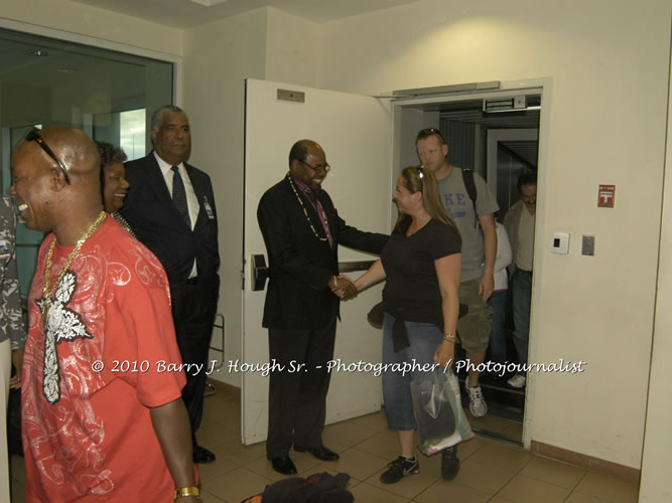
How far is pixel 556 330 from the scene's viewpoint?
318 centimetres

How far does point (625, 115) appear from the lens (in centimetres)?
289

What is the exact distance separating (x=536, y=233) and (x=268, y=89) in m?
1.76

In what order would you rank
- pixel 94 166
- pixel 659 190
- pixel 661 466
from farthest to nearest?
pixel 659 190 > pixel 661 466 > pixel 94 166

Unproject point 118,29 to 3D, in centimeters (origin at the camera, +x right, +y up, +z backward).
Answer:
(-156, 159, -401)

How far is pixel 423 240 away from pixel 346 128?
1.28 metres

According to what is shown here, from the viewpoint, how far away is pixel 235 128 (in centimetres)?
403

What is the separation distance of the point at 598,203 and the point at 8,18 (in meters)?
3.66

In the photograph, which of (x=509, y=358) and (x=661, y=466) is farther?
(x=509, y=358)

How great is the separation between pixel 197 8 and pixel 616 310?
3272 millimetres

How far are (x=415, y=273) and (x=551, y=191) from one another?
42.7 inches

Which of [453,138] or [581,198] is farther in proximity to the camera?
[453,138]

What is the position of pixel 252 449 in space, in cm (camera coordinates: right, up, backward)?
(-49, -115, -326)

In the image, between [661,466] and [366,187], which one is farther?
[366,187]

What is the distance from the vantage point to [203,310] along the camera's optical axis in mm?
2967

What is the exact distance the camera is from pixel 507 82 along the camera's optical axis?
3267 mm

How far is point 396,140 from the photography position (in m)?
3.90

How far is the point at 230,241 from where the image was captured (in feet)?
13.6

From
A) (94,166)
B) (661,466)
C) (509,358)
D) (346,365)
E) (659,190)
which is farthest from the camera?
(509,358)

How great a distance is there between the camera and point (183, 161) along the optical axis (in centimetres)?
304

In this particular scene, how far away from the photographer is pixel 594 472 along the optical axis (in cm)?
306

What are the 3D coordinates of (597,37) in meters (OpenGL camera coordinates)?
(1.39, 1.13, -2.95)

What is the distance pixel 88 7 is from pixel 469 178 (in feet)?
9.26
